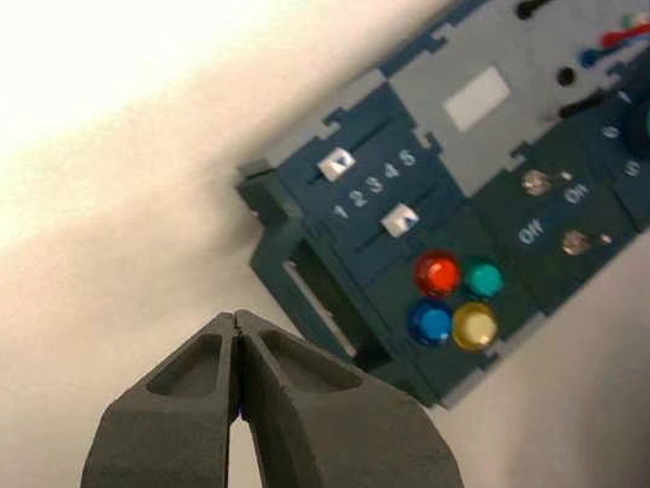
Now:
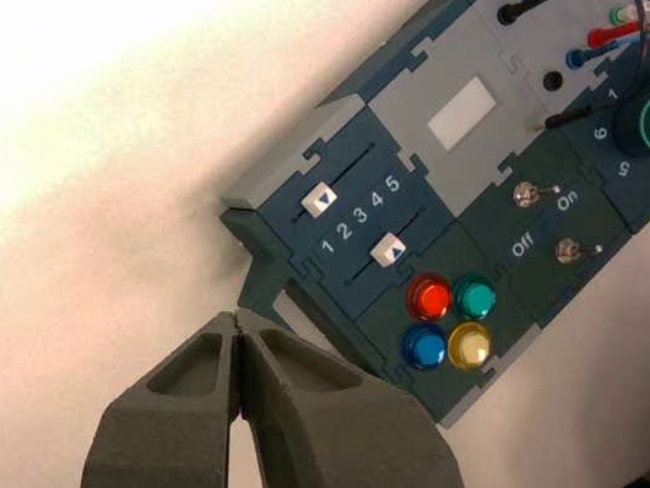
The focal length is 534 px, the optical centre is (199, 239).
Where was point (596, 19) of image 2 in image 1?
[610, 22]
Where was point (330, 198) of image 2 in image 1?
[347, 161]
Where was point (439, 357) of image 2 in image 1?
[444, 334]
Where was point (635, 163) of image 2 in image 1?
[644, 165]
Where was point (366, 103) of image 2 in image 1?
[386, 78]
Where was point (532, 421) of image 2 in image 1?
[533, 427]
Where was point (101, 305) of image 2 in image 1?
[112, 264]
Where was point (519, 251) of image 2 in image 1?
[528, 238]
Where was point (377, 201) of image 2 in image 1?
[391, 173]
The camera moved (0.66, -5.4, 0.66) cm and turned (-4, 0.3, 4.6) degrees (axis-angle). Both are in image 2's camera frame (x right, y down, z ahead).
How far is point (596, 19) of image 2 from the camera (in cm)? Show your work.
In image 1: (610, 22)
Lens distortion: too large to triangulate
Estimated depth ≈ 36.4 cm
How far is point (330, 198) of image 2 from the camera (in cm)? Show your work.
In image 1: (347, 161)
Lens distortion: small
With the camera's turn undone = (347, 161) rotated by (4, -0.3, -4.6) degrees = (338, 111)
Parallax in y = 111 − 198 = -87 px
Pixels from centre = 111 − 239 = -128 px
Depth = (focal length × move down − pixels from centre × move ahead) ÷ parallax = (534 × (-5.4) − (-128) × 0.66) ÷ (-87) = (-2883.6 − (-84.48)) ÷ (-87) = -2799.12 ÷ (-87) = 32.2 cm
